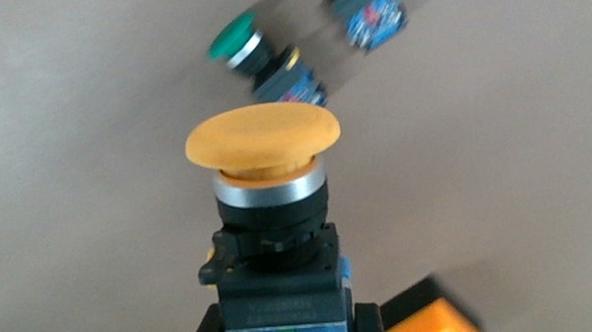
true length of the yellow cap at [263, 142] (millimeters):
38
